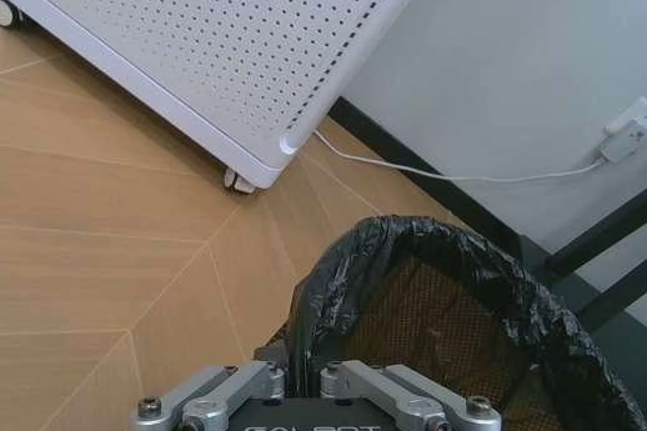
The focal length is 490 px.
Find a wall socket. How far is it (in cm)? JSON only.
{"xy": [642, 120], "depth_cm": 97.0}
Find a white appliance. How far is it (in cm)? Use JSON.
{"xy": [240, 35], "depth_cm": 65.0}
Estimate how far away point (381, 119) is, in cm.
116.7
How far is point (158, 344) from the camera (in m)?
0.570
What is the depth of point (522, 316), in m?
0.278
